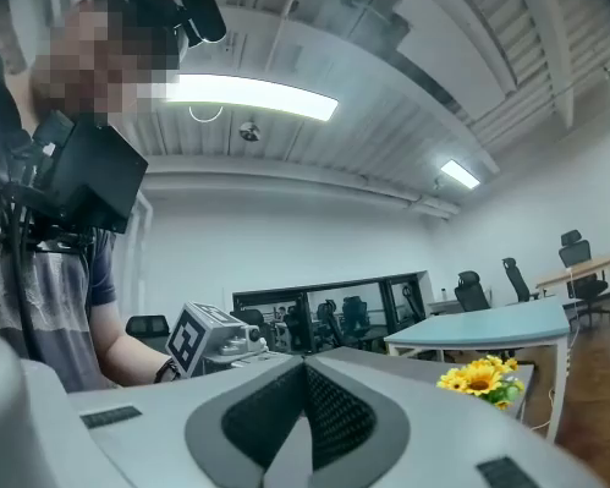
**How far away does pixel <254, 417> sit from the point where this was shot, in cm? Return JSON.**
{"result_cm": 6.3}

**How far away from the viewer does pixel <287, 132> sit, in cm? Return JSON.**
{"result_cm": 190.9}

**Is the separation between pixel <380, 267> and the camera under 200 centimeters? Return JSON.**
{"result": false}

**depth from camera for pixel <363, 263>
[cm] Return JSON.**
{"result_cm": 265.6}

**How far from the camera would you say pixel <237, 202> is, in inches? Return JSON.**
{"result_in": 89.7}

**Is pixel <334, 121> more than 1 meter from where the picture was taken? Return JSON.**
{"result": true}

